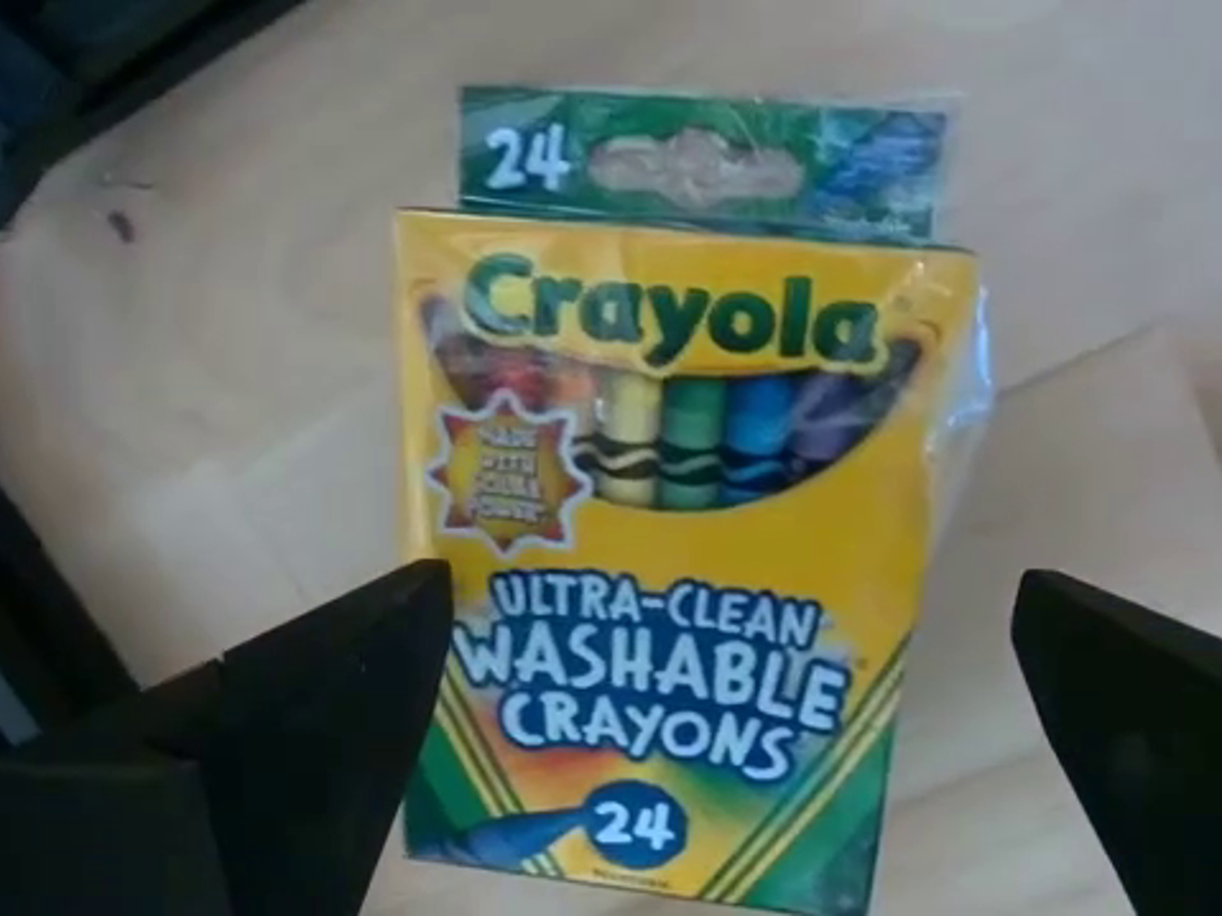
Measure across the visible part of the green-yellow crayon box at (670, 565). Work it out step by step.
Actual size ≈ 6.8 cm
Edges: (407, 547), (921, 584)
Size in the image = √((921 - 407)² + (584 - 547)²) = 515 px
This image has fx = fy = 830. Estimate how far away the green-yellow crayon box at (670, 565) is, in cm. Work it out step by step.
Distance from the camera = focal length × actual size / size in the image = 830 × 6.8 / 515 = 11.0 cm
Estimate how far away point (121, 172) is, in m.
0.13
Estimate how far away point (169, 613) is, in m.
0.15
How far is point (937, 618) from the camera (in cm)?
13.8
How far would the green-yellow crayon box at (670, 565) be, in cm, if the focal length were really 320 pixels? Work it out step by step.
Distance from the camera = focal length × actual size / size in the image = 320 × 6.8 / 515 = 4.2 cm
